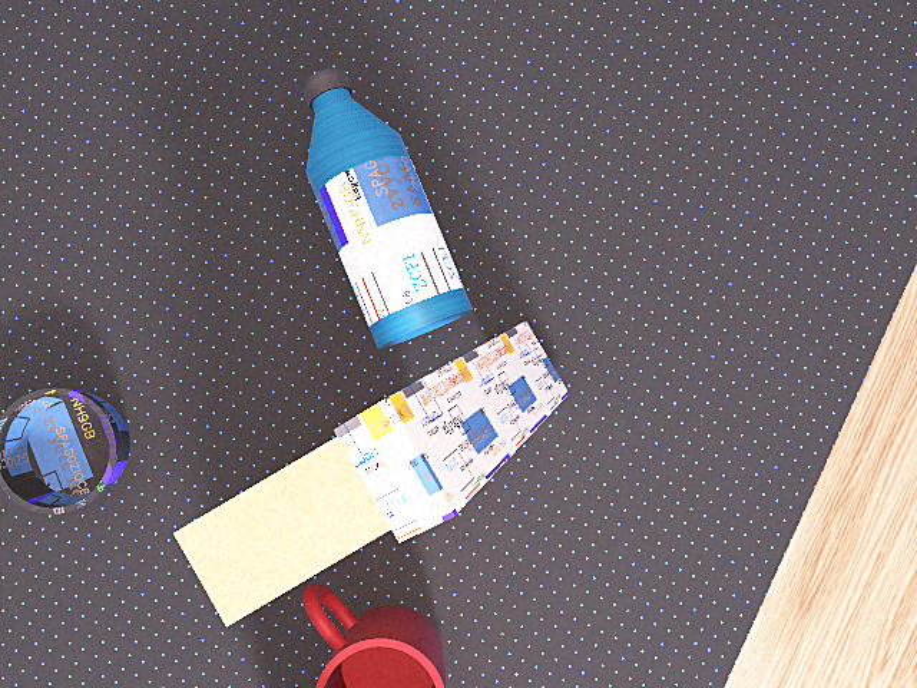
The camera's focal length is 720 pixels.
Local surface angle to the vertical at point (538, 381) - 26°
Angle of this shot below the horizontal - 88°
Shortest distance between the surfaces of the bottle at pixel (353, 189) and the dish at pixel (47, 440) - 18cm
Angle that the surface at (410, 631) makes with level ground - 88°
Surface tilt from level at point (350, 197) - 20°
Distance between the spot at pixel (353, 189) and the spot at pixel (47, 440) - 28cm
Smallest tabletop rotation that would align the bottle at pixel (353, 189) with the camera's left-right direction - 68°
